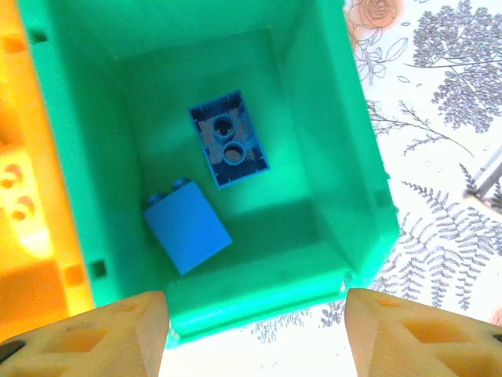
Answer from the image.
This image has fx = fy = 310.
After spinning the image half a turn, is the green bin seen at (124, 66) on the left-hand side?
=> No.
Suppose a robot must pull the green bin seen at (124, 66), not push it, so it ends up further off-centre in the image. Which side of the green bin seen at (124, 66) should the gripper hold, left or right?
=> Left.
